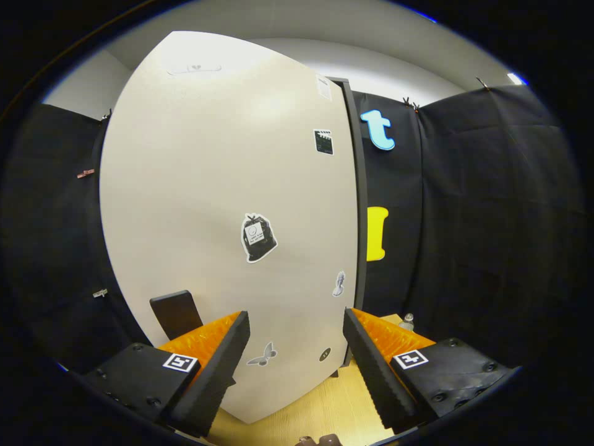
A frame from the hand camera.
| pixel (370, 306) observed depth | 96.5 cm. |
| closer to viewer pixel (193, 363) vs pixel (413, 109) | Pixel (193, 363). |
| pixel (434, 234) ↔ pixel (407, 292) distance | 41.2 cm. |
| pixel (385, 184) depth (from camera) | 87.6 cm. |
